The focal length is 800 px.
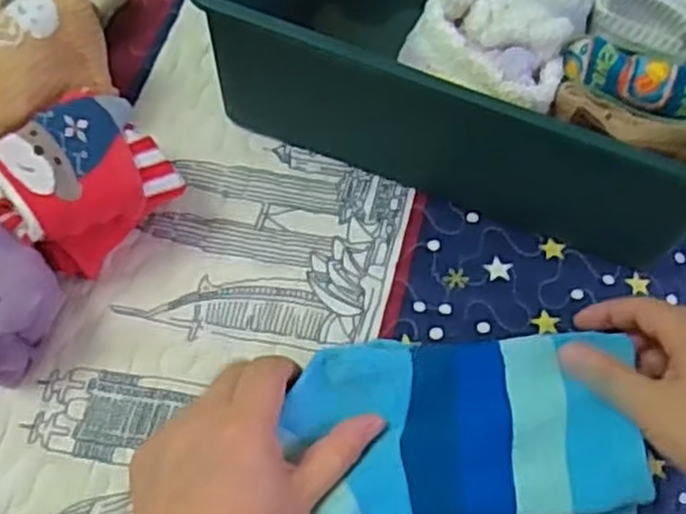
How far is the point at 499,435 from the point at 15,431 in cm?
24.7

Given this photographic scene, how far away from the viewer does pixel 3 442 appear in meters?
0.419

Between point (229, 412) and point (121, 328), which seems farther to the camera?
point (121, 328)

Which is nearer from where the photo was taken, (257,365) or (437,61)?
(257,365)

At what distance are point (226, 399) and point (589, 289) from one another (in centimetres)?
22.2

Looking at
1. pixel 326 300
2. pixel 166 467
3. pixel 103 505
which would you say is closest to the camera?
pixel 166 467

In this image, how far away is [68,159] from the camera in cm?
41.6

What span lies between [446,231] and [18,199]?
0.232 meters

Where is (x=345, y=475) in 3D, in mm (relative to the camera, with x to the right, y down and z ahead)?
(2, 107, 391)

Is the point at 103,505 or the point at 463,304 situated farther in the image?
the point at 463,304

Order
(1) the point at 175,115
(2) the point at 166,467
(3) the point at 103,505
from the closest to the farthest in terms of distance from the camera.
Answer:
(2) the point at 166,467, (3) the point at 103,505, (1) the point at 175,115

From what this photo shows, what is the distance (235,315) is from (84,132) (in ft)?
0.410

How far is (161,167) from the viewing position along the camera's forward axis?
1.423ft

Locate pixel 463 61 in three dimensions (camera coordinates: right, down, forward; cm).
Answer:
(6.8, -11.0, 44.4)

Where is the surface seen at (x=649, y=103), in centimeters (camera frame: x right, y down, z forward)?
(17.3, -8.7, 43.9)

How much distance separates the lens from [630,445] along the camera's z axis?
0.385 metres

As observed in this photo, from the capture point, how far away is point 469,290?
457 mm

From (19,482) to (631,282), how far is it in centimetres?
35.5

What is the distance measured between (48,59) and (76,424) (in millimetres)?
198

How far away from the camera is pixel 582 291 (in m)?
0.460

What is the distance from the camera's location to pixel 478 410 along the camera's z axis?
404 millimetres

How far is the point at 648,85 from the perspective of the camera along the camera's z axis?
43.6cm

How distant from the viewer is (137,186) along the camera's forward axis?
42.5 centimetres
